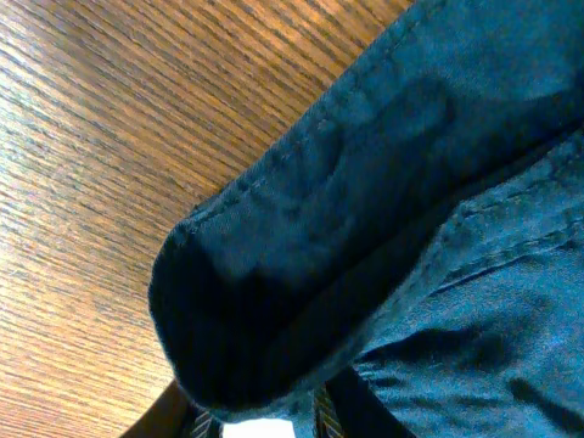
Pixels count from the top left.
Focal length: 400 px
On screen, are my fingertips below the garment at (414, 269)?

Yes.

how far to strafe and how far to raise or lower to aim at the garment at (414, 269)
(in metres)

Right: 0.031 metres, up: 0.025 metres.

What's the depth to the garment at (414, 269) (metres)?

0.085 metres.

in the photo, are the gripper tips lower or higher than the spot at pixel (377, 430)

Higher.

